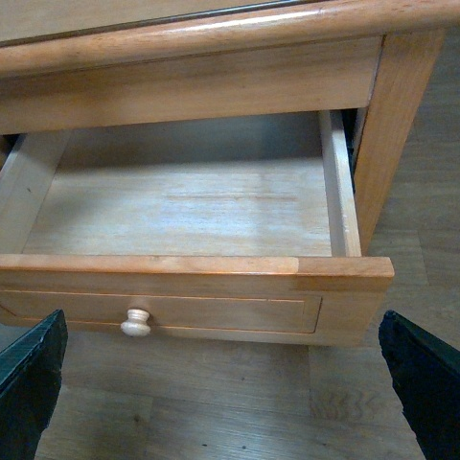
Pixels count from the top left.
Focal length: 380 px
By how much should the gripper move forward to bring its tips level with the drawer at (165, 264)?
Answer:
138 millimeters
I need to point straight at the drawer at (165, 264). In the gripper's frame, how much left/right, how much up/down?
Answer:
Left: 21 millimeters / down: 77 millimeters
